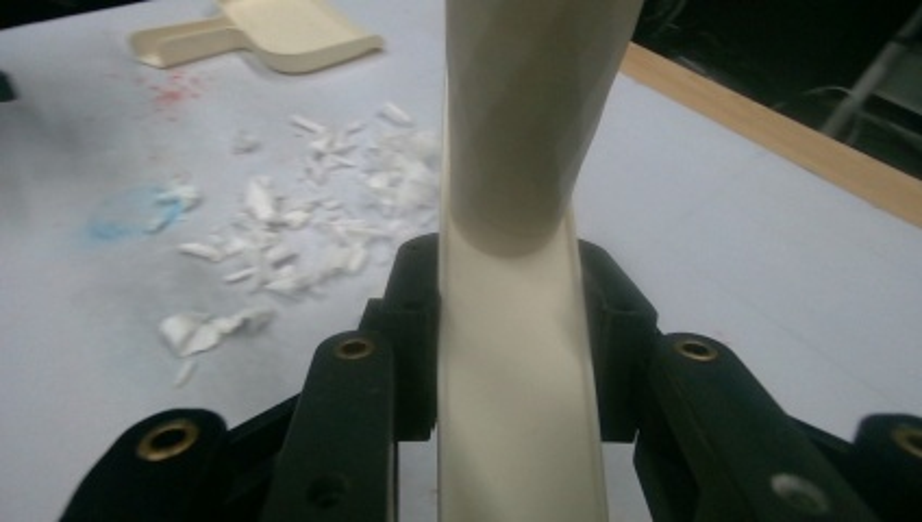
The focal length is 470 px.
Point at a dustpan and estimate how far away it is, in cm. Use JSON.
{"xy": [296, 33], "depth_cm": 43.8}
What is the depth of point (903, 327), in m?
0.264
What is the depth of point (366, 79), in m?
0.396
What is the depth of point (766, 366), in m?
0.244
